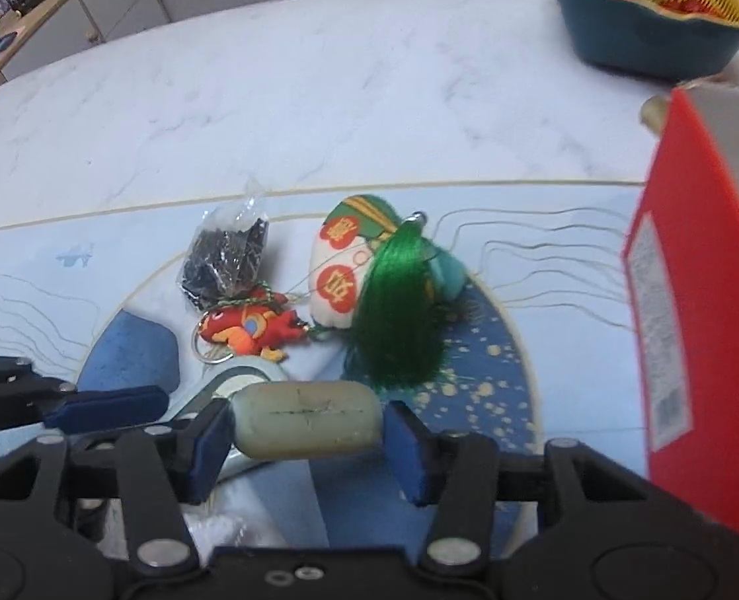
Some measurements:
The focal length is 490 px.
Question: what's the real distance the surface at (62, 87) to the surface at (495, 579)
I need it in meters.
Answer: about 0.640 meters

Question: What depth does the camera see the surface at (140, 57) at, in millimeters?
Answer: about 460 millimeters

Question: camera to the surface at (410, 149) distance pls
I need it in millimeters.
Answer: about 308 millimeters

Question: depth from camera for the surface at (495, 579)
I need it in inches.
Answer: about 2.1 inches

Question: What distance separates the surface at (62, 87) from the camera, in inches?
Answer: about 18.6 inches

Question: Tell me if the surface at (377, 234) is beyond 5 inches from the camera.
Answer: yep

